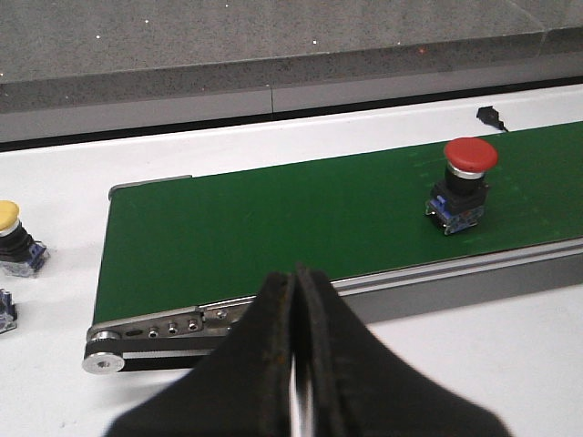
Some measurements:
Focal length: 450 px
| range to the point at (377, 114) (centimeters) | 63 |
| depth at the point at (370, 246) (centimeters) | 37 |
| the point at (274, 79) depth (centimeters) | 59 |
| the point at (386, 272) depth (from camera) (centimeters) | 35 |
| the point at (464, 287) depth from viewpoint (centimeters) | 39 |
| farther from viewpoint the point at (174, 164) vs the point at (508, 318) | point at (174, 164) |
